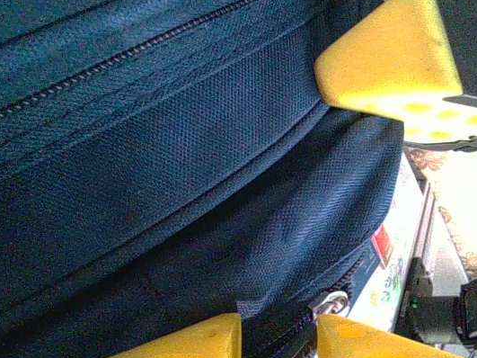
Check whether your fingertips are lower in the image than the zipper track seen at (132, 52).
yes
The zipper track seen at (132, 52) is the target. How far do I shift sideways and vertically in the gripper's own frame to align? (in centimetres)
3.1 to the left; 6.8 up
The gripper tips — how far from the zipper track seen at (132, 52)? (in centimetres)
7.5
